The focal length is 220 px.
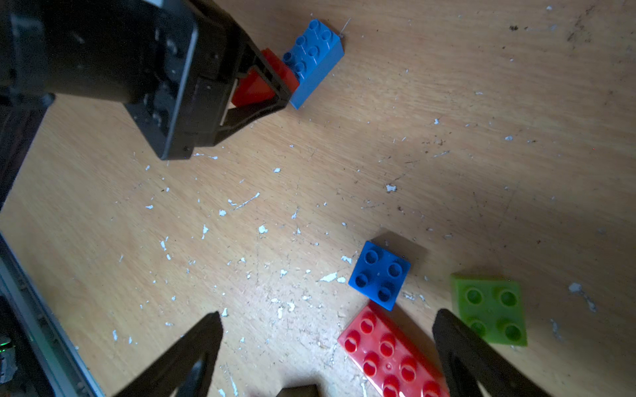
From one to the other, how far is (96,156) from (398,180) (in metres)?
0.396

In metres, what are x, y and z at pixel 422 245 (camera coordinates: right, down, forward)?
(0.073, 0.032, 0.159)

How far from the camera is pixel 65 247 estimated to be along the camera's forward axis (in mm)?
299

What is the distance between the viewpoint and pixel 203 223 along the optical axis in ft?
0.747

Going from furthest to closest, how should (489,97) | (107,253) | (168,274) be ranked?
(107,253)
(168,274)
(489,97)

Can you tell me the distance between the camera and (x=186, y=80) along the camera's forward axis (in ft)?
0.316

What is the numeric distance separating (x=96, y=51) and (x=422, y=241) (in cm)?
19.4

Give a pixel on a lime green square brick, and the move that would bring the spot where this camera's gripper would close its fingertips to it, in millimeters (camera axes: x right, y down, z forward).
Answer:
(489, 308), offset (95, 8, 30)

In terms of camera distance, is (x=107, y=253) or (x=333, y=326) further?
(x=107, y=253)

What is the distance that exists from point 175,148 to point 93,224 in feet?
0.944

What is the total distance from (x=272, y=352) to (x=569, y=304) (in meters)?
0.202

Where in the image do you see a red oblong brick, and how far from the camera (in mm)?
(393, 354), 136 mm

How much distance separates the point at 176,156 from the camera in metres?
0.115

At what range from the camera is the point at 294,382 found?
0.573 ft

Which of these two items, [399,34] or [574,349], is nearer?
[574,349]

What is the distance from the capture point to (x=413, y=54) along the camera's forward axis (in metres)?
0.181

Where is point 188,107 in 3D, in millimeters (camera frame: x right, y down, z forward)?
(-62, -39, 104)

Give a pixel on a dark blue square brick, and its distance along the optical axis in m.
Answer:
(378, 274), 0.147 m

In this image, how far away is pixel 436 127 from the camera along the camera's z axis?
0.551 feet

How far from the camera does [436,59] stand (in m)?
0.175
